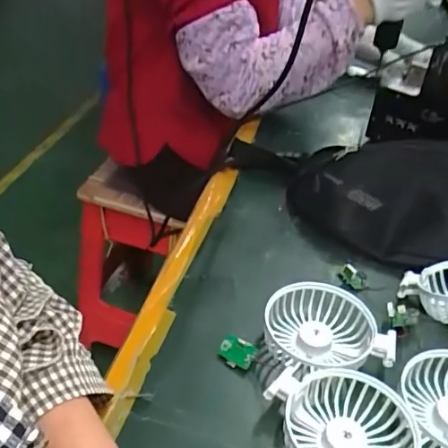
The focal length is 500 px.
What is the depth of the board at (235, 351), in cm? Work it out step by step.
Endpoints: (220, 345), (254, 361)
True size ≈ 3.2 cm
Apparent size = √((254 − 220)² + (361 − 345)²) = 38 px
Depth = focal length × true size ÷ apparent size = 500 × 3.2 ÷ 38 = 42.1 cm
